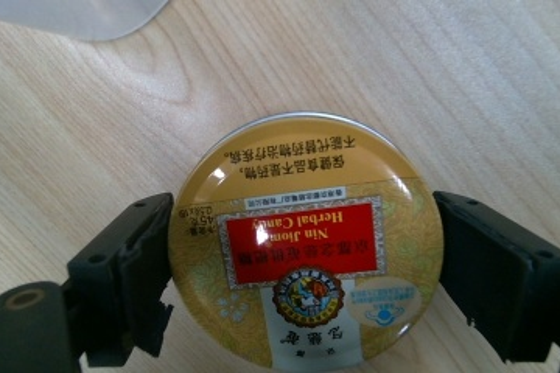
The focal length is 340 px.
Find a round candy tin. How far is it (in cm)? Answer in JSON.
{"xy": [307, 238], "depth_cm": 7.2}
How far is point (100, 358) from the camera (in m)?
0.065
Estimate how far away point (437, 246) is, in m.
0.071
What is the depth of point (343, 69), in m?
0.095
